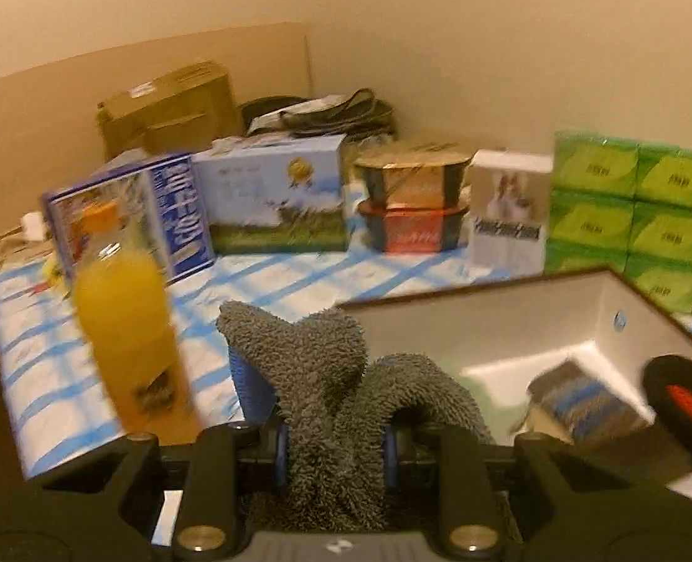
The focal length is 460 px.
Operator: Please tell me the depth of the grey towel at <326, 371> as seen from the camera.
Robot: 13.8 centimeters
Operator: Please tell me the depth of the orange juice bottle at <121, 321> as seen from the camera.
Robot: 34.0 centimeters
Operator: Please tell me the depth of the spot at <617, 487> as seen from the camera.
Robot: 7.4 centimeters
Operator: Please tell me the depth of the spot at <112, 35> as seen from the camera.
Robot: 127.1 centimeters
